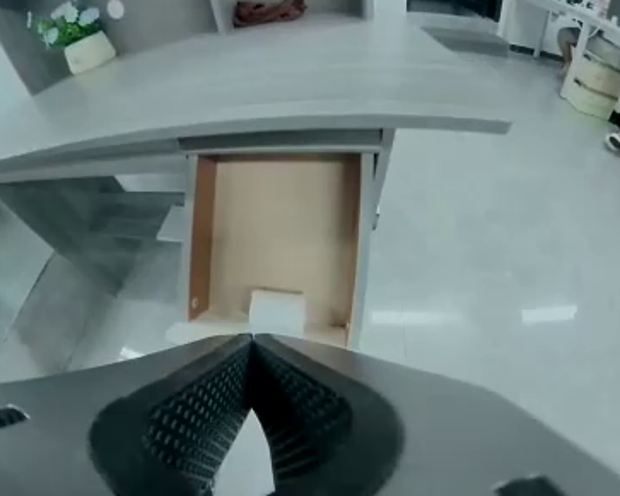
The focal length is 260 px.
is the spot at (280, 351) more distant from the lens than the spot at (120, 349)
Nope

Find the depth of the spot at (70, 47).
~30.0 cm

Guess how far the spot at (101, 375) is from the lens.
~5.9 cm

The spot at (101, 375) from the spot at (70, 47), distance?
~68.1 cm

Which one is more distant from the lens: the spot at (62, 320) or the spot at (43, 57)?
The spot at (62, 320)

